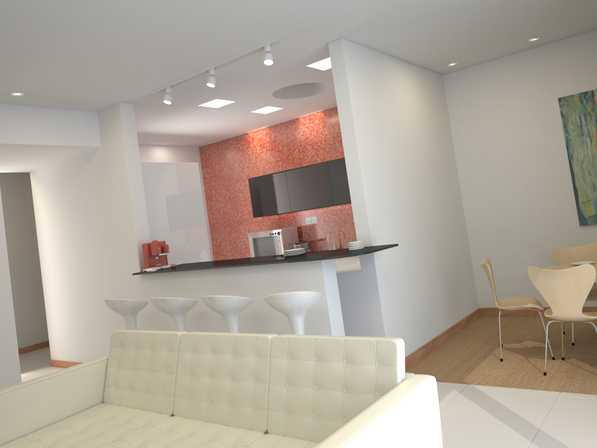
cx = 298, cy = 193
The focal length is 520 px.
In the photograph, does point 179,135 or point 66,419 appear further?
point 179,135

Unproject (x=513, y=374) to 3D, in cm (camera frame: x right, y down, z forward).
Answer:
(182, 154, 437)

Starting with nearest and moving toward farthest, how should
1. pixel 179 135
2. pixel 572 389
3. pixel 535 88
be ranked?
pixel 572 389 < pixel 535 88 < pixel 179 135

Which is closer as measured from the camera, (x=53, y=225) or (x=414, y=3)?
(x=414, y=3)

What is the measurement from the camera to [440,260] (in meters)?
5.94

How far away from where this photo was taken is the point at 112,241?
20.4 feet

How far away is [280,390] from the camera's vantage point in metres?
2.75

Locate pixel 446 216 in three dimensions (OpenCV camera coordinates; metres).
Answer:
(1.79, 0.27, 6.27)

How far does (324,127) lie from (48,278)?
455 cm

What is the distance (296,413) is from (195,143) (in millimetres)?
7287

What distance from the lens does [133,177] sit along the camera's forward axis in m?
6.01

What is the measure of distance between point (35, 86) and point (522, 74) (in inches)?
214

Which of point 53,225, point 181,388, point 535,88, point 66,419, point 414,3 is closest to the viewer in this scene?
point 181,388

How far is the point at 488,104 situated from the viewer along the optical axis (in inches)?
256

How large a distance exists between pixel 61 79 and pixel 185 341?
3050mm

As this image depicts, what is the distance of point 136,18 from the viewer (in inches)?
151

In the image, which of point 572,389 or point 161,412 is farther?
point 572,389

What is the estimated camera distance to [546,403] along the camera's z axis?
3689 millimetres

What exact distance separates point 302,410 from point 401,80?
4.13 meters

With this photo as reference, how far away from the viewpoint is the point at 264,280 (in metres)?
4.76

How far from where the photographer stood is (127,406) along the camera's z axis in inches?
138

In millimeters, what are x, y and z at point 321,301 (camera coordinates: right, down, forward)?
(195, 919, 4380)

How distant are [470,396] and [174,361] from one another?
7.53 ft
